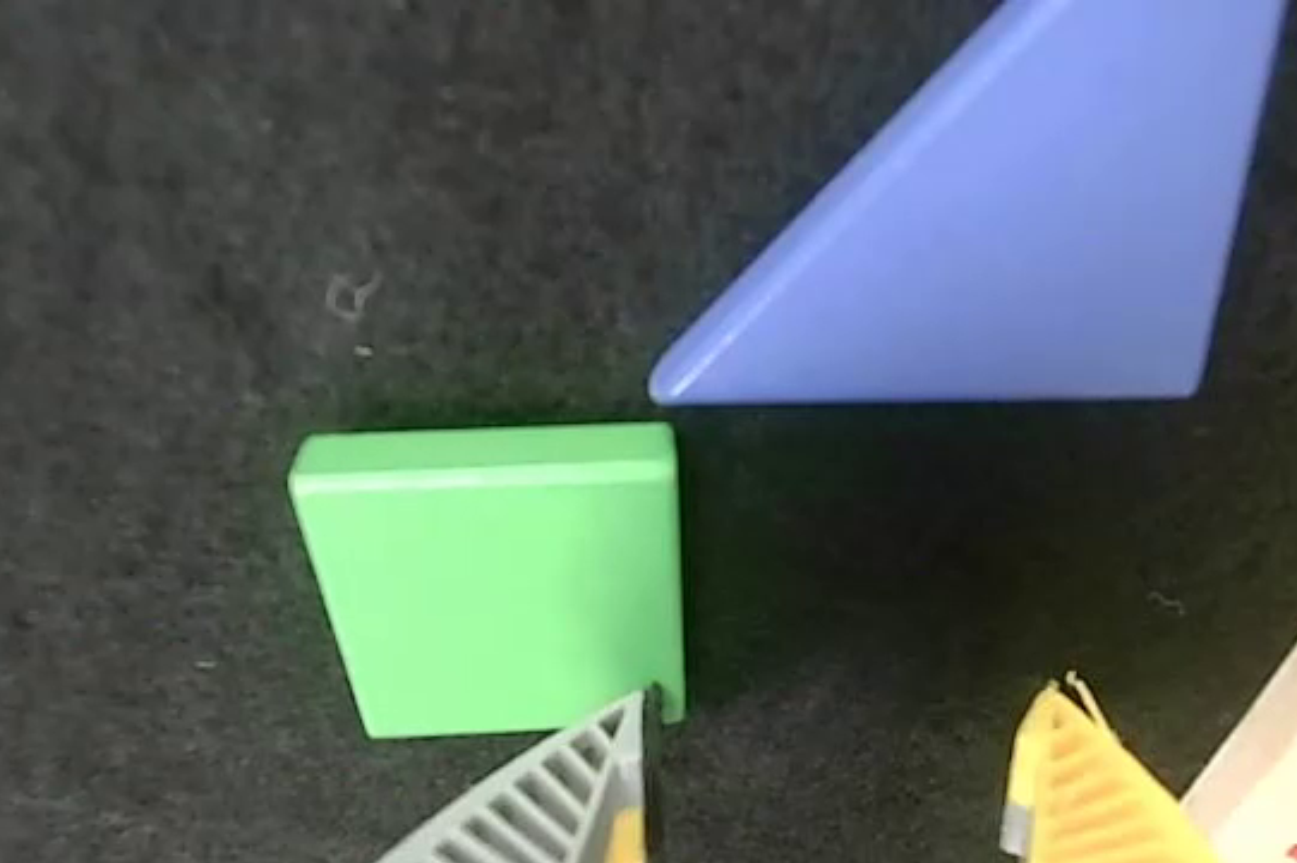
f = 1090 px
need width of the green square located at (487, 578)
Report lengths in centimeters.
3.6 centimetres
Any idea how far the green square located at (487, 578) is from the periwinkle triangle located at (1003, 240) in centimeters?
5.7 centimetres
